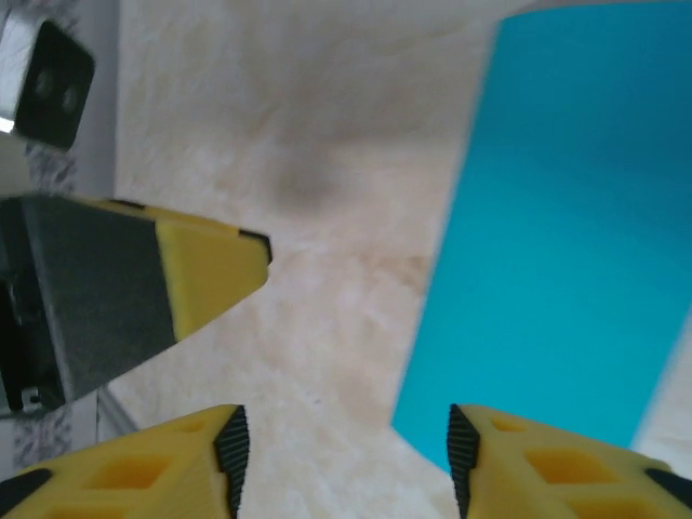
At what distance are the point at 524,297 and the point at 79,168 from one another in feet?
1.971

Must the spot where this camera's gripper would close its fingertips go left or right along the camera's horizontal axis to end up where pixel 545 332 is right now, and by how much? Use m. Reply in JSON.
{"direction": "right", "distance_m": 0.081}

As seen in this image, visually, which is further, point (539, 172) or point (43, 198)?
point (539, 172)

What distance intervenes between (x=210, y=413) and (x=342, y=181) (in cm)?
19.0

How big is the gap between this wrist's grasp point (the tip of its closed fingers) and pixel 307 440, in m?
0.213

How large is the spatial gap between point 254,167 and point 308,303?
0.116 m

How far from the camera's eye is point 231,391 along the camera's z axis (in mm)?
357

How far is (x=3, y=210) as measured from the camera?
4.46 inches

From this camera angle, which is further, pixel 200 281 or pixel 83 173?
pixel 83 173

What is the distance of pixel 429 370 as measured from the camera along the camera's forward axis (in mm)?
214

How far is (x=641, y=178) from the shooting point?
5.81 inches

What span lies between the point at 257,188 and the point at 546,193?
211 mm

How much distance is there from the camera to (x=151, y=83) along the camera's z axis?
1.509ft

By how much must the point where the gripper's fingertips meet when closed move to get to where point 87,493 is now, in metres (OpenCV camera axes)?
(-0.037, -0.003, -0.034)

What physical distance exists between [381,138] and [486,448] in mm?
190

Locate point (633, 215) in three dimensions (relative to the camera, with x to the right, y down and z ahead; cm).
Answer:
(10.2, -1.7, 15.0)

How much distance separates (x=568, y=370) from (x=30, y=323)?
18.6cm

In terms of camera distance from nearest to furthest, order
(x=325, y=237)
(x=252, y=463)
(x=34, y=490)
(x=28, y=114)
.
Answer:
(x=34, y=490)
(x=28, y=114)
(x=325, y=237)
(x=252, y=463)

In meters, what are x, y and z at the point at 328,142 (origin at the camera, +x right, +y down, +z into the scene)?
(-0.011, -0.075, 0.263)

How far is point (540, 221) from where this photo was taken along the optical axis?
17.3cm

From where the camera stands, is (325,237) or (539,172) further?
(325,237)

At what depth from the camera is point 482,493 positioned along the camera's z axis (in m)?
0.072

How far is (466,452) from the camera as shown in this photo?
8.1cm

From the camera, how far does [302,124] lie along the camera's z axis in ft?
0.920

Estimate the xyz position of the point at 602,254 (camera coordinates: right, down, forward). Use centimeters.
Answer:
(9.6, -0.4, 15.7)

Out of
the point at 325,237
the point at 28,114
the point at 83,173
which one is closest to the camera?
the point at 28,114

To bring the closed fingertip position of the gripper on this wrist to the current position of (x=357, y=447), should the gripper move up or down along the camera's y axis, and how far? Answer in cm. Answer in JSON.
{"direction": "down", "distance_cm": 7.4}
